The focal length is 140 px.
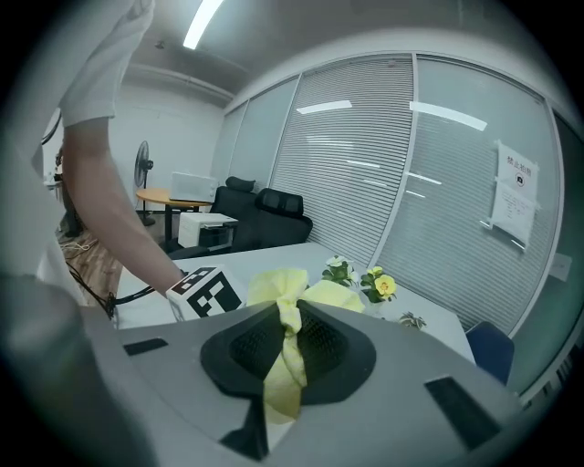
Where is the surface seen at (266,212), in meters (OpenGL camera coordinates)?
(-0.170, 0.146, -1.024)

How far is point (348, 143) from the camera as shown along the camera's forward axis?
2.631 feet

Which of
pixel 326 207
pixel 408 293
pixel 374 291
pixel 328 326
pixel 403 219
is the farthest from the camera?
pixel 326 207

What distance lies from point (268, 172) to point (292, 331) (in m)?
1.457

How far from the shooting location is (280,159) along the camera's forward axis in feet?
4.066

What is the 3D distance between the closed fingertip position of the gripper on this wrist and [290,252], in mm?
601

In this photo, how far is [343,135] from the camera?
0.817 m

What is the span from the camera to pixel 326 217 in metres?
0.944

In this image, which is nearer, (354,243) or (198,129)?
(354,243)

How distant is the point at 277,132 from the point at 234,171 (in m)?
0.928

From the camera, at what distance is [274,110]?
1299 mm

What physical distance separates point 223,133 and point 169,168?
4.273ft

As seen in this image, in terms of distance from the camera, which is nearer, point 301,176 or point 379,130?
point 379,130

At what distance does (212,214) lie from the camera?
3.573 ft

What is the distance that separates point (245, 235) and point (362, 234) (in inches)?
31.54

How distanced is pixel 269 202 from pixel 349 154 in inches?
25.77

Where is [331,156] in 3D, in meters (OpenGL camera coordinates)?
(0.304, 0.545, -0.892)

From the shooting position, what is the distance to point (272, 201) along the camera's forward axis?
1008 millimetres

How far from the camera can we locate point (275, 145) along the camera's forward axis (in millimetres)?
1289

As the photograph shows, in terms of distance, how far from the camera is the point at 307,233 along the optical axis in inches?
37.05

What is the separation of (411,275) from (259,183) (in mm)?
1538

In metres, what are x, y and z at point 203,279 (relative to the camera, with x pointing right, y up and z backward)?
(-0.094, -0.051, -0.131)

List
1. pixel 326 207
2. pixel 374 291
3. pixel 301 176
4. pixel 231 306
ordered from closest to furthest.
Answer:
1. pixel 231 306
2. pixel 374 291
3. pixel 326 207
4. pixel 301 176

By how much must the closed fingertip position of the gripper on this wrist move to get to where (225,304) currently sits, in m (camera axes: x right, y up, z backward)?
(-0.068, -0.032, -0.037)

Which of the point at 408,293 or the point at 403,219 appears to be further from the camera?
the point at 403,219

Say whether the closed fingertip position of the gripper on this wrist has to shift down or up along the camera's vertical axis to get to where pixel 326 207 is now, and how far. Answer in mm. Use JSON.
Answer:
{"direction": "up", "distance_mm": 228}

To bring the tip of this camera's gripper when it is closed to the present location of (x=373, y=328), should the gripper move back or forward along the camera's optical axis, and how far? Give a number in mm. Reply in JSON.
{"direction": "back", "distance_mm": 53}
